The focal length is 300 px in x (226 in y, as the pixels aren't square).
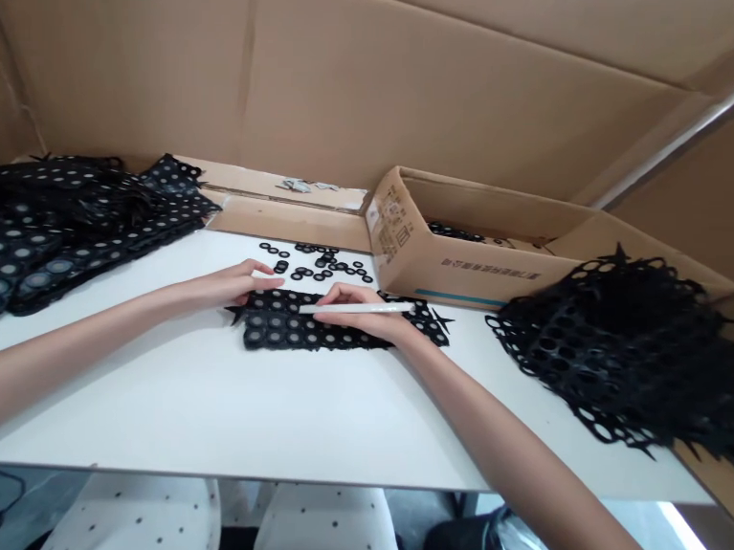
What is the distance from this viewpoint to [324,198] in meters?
0.70

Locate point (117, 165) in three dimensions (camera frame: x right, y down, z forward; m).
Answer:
(-0.476, -0.276, 0.487)

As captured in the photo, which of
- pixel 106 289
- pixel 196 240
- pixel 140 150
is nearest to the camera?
pixel 106 289

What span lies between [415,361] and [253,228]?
14.78 inches

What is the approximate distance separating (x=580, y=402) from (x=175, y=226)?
61.2 centimetres

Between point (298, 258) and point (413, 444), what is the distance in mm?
338

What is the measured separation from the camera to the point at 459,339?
0.46m

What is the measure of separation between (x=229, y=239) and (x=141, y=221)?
0.13m

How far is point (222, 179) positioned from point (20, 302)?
0.49 metres

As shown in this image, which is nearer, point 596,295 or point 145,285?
point 145,285

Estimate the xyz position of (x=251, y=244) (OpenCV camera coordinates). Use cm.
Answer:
(-19.3, -6.7, 47.9)

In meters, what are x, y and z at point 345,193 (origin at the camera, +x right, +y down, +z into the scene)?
(-0.055, -0.281, 0.756)

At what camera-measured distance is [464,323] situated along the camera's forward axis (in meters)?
0.50

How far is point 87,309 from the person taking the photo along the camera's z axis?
0.29 meters

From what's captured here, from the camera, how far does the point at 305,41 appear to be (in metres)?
0.37

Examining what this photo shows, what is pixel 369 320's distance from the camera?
1.192 ft

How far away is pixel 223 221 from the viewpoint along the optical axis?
50.1cm

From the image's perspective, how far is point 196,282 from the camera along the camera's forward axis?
27.8 cm

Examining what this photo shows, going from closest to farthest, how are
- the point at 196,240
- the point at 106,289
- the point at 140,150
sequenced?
the point at 106,289
the point at 196,240
the point at 140,150

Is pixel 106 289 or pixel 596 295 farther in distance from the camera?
pixel 596 295

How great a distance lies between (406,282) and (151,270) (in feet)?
1.14

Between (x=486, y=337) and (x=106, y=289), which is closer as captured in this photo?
(x=106, y=289)

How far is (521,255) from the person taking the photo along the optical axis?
415 millimetres
